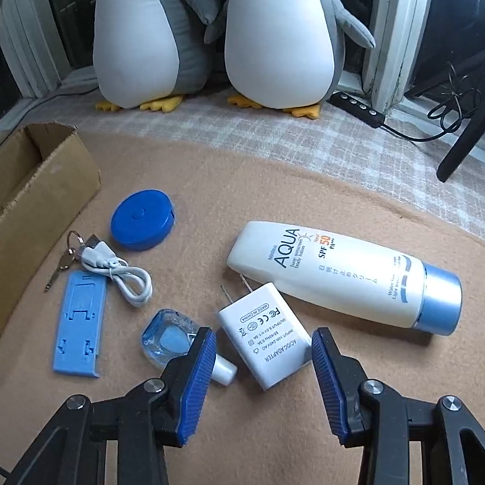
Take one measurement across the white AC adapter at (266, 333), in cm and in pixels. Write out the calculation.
Physical size ≈ 4.6 cm
Edges: (241, 297), (293, 372)
Size in the image = √((293 - 241)² + (372 - 297)²) = 91 px
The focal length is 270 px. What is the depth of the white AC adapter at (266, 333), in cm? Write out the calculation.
Distance from the camera = focal length × physical size / size in the image = 270 × 4.6 / 91 = 13.6 cm
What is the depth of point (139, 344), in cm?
15.1
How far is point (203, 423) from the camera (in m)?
0.13
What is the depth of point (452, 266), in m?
0.17
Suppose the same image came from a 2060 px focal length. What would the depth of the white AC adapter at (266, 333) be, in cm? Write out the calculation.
Distance from the camera = focal length × physical size / size in the image = 2060 × 4.6 / 91 = 104.1 cm
